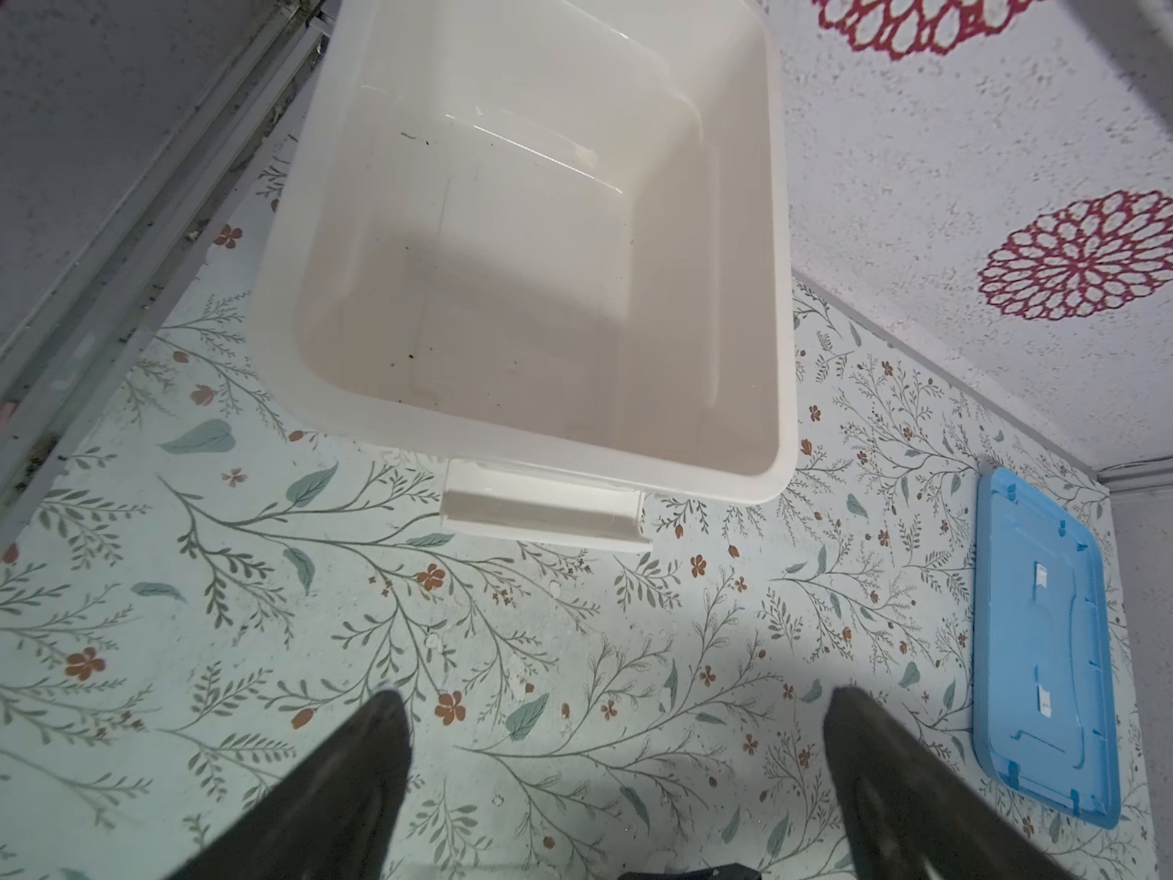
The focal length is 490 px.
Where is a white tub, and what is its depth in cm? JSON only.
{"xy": [522, 301], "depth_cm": 39.8}
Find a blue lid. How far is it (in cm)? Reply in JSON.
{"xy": [1045, 704], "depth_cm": 56.2}
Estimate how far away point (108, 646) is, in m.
0.249
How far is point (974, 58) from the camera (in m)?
0.377
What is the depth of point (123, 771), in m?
0.241
